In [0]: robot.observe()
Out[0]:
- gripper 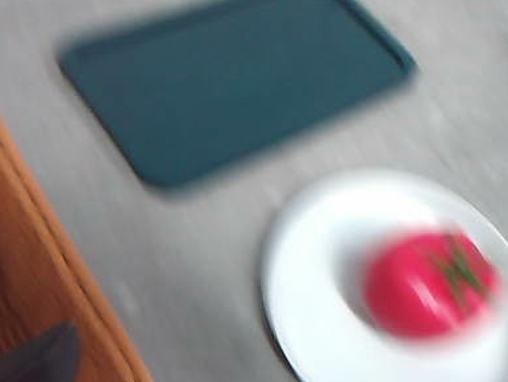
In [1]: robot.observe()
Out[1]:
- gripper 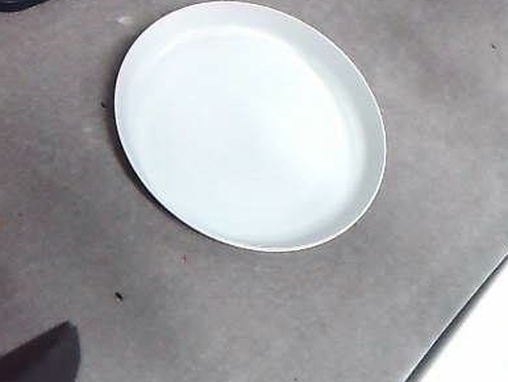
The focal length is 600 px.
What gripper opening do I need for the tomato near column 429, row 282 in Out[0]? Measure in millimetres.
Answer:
77
